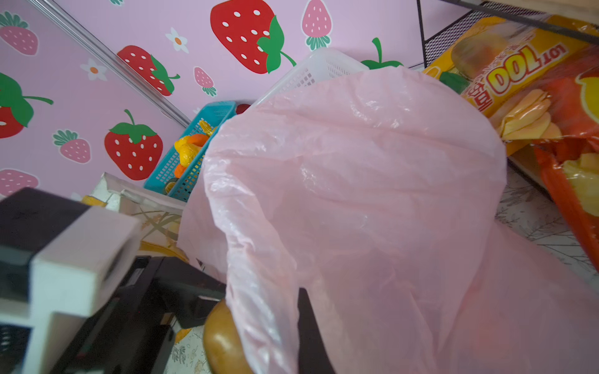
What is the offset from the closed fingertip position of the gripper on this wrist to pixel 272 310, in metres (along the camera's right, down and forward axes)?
(-0.008, -0.005, -0.016)

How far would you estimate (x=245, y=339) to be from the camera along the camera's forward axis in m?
0.07

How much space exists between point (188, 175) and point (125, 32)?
1.479ft

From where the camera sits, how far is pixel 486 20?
0.883ft

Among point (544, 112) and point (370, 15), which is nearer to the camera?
point (544, 112)

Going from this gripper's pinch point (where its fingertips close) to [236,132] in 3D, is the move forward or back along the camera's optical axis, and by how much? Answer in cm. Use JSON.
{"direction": "forward", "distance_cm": 8.1}

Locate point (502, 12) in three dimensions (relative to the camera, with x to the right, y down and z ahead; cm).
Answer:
(16.6, -12.7, 16.8)

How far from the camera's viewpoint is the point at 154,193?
1.334ft

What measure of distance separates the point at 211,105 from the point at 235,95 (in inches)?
4.16

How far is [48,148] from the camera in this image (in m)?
0.58

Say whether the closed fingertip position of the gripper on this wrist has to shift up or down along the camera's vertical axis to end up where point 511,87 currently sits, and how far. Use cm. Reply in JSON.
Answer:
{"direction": "up", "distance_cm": 13.6}

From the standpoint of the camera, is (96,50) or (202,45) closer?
(202,45)

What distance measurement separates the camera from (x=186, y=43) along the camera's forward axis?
0.58 m

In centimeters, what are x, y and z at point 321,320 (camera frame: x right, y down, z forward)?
(1.5, 7.6, 12.2)

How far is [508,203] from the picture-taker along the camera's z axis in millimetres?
230

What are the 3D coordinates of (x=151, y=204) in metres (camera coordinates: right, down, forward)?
(-0.262, 0.038, 0.380)

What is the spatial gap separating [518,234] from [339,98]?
8.73 inches

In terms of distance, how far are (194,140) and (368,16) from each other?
0.55 meters

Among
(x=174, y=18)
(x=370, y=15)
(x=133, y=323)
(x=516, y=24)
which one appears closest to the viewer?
(x=133, y=323)

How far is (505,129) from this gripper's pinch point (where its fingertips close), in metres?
0.21

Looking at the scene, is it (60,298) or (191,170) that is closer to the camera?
(60,298)

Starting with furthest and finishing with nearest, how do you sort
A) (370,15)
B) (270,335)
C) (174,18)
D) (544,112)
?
(174,18), (370,15), (544,112), (270,335)

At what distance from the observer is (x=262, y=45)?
20.45 inches

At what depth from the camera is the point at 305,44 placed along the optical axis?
484 mm

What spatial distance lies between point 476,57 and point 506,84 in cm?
5.4

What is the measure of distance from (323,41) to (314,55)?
0.124 feet

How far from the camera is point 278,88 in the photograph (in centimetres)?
49.2
